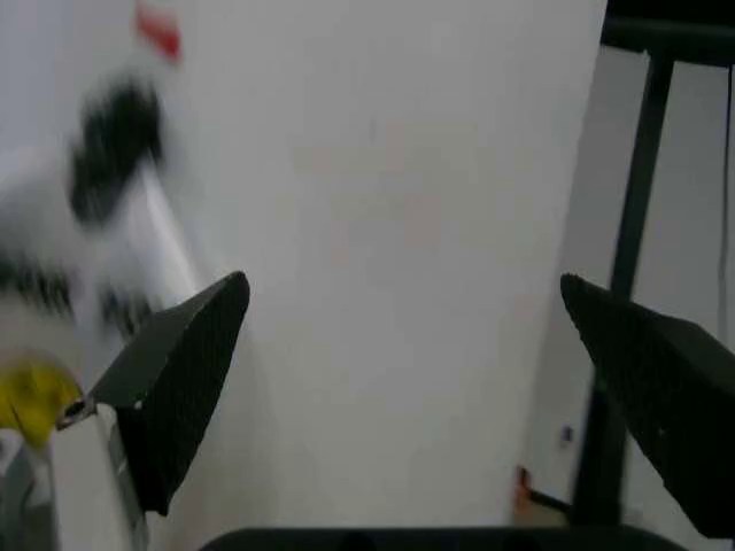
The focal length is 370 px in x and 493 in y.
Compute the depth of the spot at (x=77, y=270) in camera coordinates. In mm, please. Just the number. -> 375
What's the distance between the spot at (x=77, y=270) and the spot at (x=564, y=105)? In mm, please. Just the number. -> 574
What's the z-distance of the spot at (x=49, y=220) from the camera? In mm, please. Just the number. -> 381
